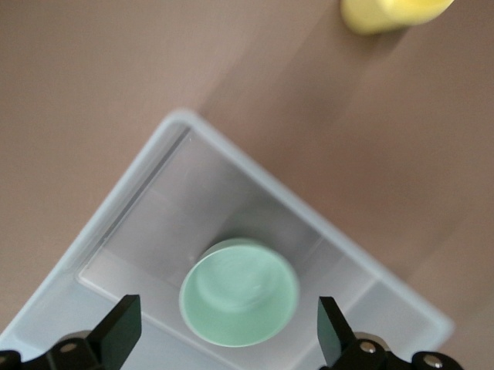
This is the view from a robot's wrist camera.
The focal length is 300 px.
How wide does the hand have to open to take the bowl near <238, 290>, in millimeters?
118 mm
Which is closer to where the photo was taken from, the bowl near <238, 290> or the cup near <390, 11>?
the cup
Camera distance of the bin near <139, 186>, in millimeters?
303 mm
